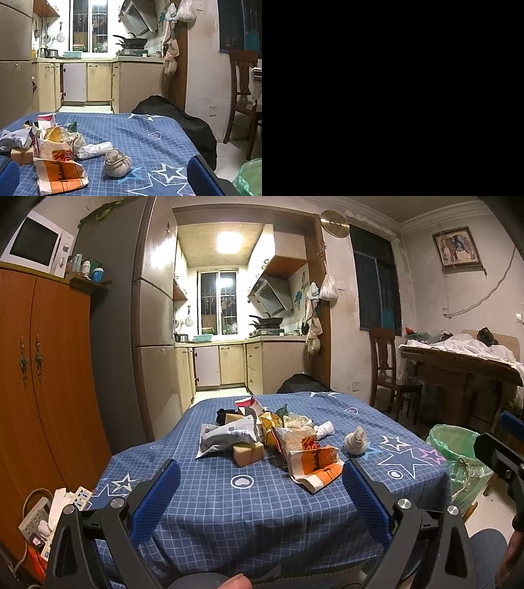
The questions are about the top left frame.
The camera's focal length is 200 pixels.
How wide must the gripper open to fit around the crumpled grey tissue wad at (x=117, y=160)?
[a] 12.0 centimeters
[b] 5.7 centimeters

[b]

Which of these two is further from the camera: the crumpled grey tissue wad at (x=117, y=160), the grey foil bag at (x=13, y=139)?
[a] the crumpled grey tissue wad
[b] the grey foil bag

[b]

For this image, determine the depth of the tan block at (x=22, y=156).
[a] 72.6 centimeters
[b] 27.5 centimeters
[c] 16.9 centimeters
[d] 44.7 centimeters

[d]

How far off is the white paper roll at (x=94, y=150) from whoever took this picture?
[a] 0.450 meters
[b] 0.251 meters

[a]

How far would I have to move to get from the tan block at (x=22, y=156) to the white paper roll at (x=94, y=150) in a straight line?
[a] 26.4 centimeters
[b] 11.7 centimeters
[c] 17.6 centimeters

[c]

